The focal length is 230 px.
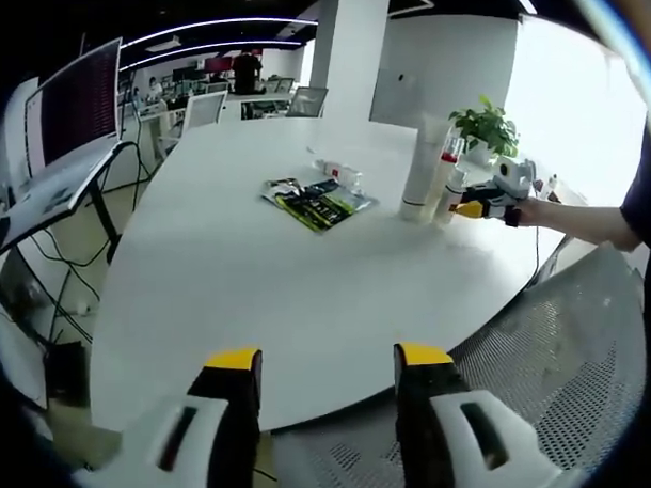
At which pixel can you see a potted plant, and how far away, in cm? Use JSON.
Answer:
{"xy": [485, 125], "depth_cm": 75.3}

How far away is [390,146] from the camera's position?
761mm

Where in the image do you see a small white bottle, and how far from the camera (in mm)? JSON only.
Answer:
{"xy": [455, 197], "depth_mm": 317}

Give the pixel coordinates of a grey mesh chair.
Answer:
(561, 340)

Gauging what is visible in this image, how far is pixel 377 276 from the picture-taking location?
27.7 centimetres

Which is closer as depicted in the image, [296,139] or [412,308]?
[412,308]

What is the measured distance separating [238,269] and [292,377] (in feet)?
0.478

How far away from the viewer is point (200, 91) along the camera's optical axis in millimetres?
3375

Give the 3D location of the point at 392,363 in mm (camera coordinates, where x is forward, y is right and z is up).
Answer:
(190, 64, -116)

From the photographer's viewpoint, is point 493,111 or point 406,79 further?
point 406,79

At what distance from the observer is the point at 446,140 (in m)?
0.293

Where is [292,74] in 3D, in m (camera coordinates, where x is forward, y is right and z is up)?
(4.381, -0.834, 4.201)

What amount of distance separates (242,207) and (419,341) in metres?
0.330

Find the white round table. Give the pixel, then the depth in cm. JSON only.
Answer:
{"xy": [231, 297], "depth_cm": 23.1}

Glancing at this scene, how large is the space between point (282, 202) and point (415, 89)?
11.105ft

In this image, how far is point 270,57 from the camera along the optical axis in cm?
385.6

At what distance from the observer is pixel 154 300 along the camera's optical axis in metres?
0.207

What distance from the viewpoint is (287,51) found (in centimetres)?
393.3

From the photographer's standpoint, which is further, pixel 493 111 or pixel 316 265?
pixel 493 111

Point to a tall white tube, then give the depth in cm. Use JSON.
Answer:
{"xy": [422, 177], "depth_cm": 33.1}

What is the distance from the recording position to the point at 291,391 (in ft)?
0.539

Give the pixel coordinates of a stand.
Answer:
(104, 214)

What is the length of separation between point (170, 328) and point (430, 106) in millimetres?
3427
